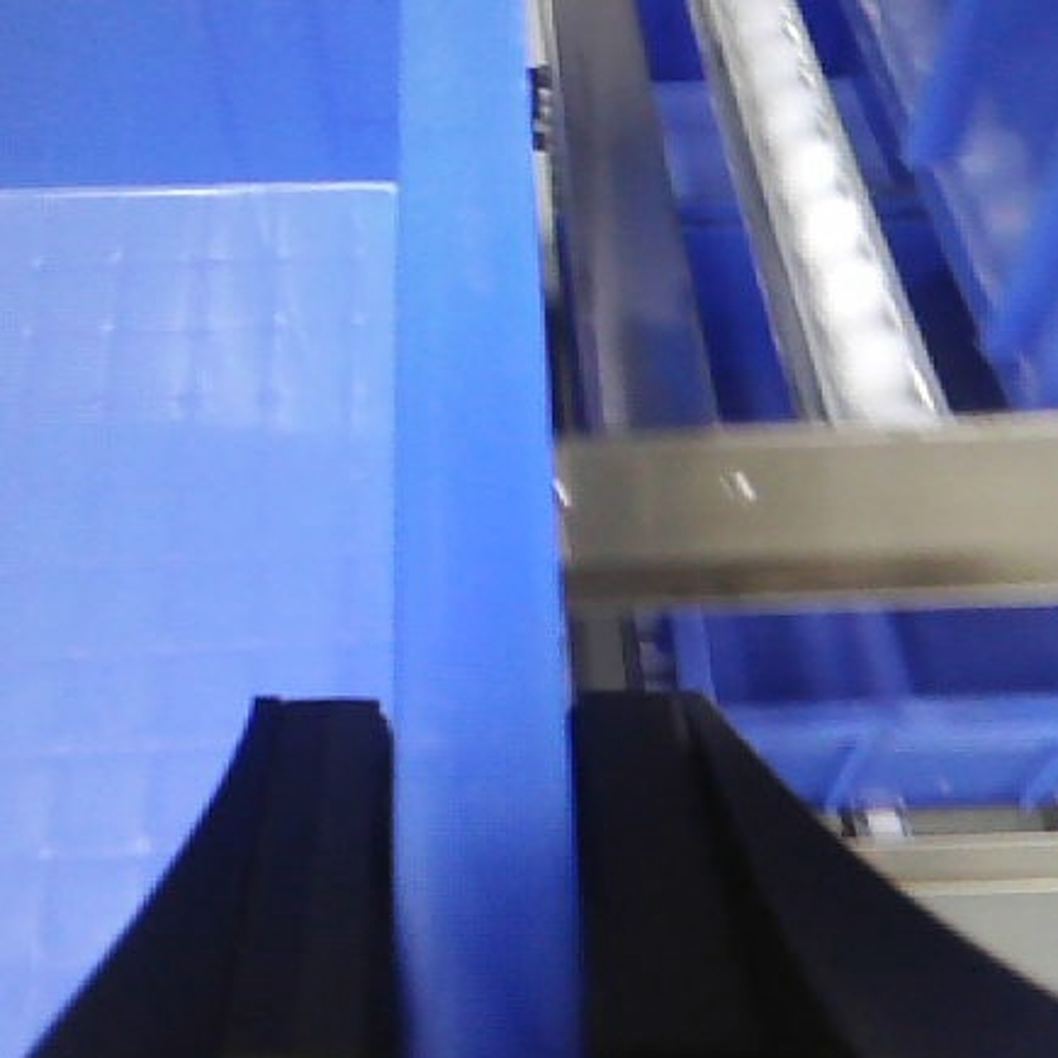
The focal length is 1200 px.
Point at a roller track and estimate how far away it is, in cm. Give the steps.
Location: (796, 173)
Endpoints: (737, 187), (848, 145)
Apparent size = sqrt((848 - 737)^2 + (187 - 145)^2) = 119 px
True size ≈ 4.7 cm
Distance from the camera = focal length * true size / apparent size = 1200 * 4.7 / 119 = 47.4 cm
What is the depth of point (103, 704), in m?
0.264
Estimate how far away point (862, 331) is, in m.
0.421
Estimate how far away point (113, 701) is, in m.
0.265
